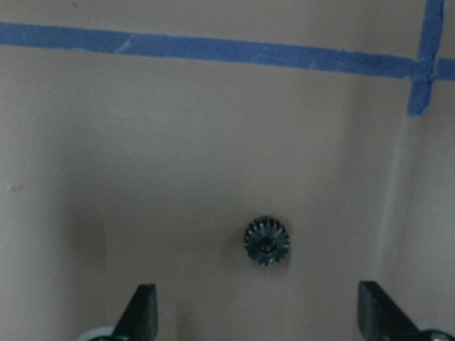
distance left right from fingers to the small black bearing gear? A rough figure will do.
6 mm to the right.
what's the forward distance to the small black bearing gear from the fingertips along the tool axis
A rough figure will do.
6 mm.
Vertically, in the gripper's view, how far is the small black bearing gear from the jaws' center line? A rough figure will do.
24 mm up.
